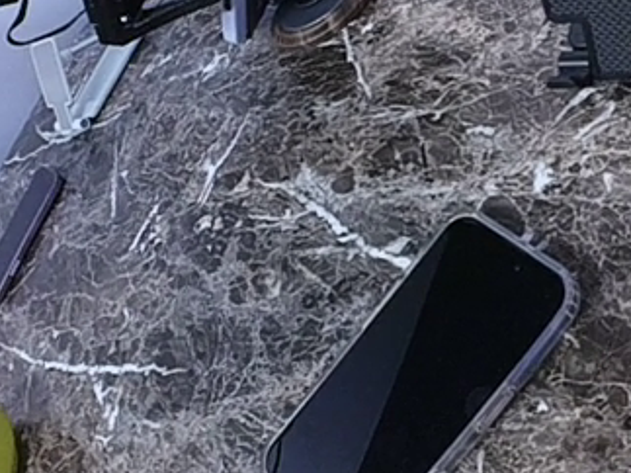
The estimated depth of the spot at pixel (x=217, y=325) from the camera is 0.369 meters.
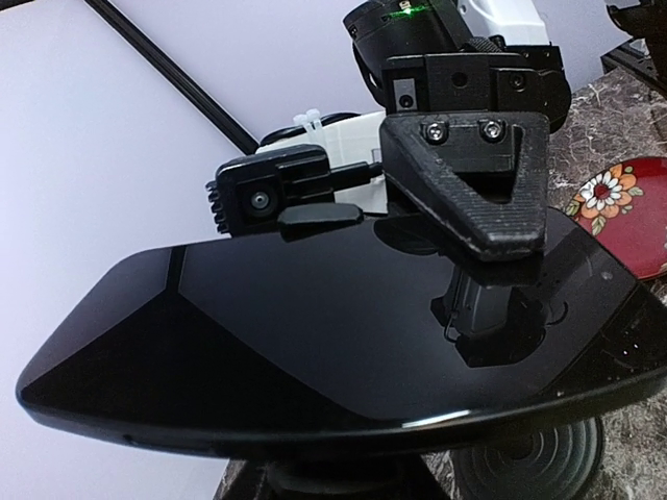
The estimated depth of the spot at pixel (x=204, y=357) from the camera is 0.063 meters.
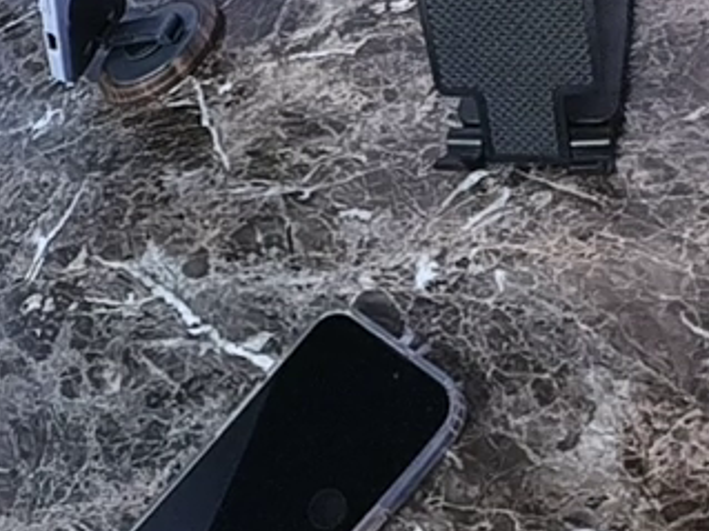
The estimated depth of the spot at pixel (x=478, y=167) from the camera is 0.309 meters.
